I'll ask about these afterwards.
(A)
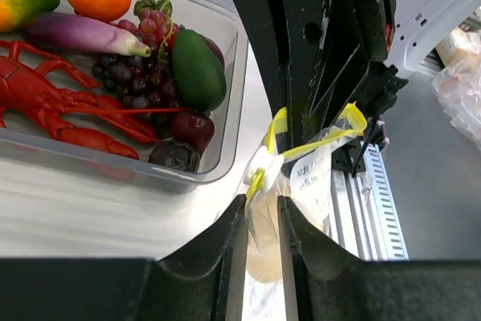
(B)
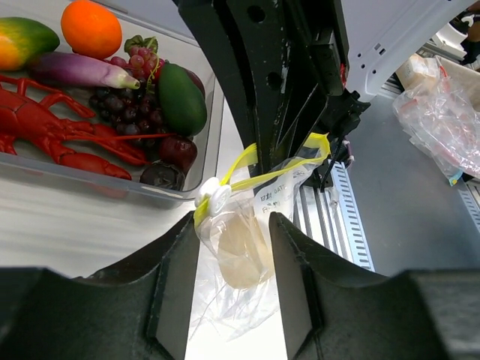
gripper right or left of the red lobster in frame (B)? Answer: Right
